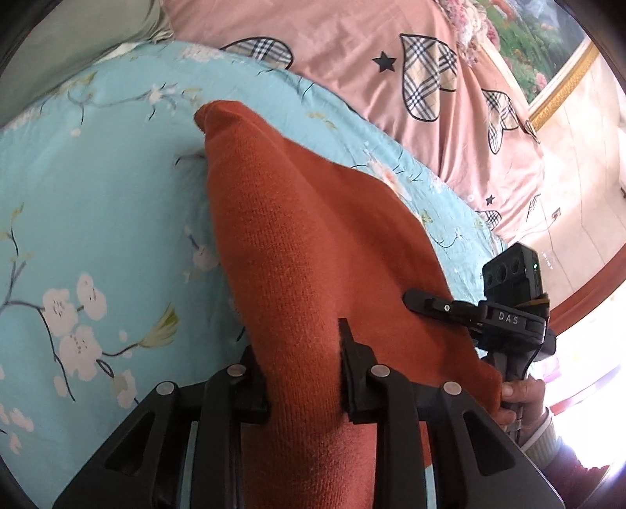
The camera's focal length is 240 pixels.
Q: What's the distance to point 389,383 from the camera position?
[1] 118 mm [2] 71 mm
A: [2] 71 mm
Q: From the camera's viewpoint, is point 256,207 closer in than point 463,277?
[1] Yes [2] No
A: [1] Yes
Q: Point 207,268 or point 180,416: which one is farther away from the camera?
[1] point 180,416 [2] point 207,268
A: [2] point 207,268
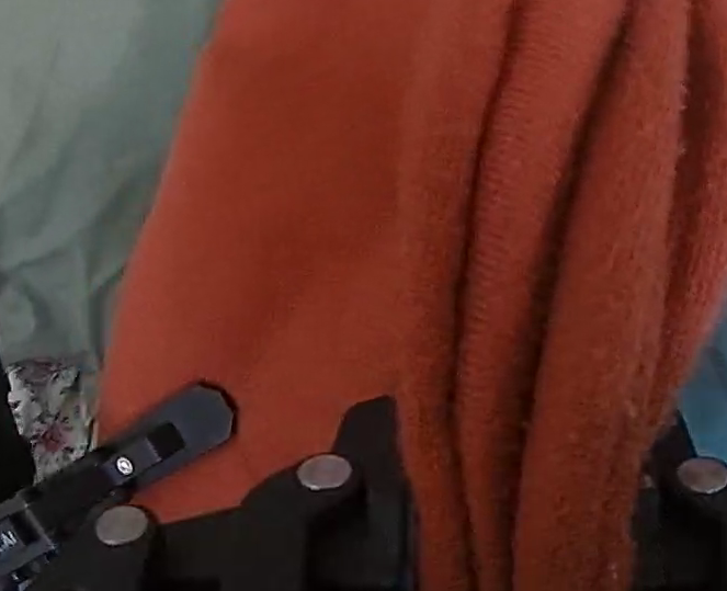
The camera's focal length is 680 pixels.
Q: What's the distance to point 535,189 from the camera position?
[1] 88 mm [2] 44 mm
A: [1] 88 mm
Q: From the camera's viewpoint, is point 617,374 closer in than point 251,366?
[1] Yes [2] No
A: [1] Yes
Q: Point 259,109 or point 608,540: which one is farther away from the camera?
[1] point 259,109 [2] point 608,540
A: [1] point 259,109
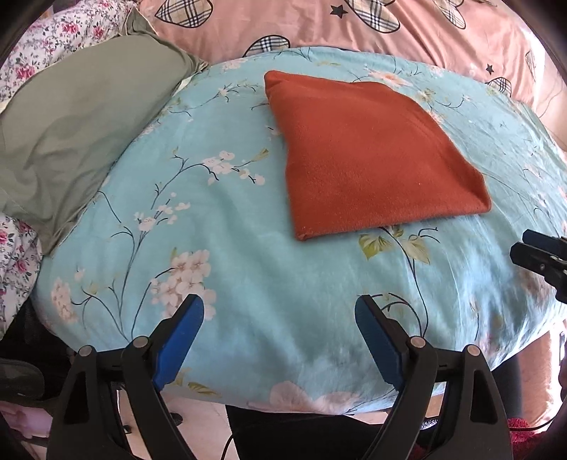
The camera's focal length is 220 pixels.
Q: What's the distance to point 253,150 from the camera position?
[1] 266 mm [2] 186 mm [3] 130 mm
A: [1] 266 mm
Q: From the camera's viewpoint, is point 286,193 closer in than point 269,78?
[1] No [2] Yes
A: [2] Yes
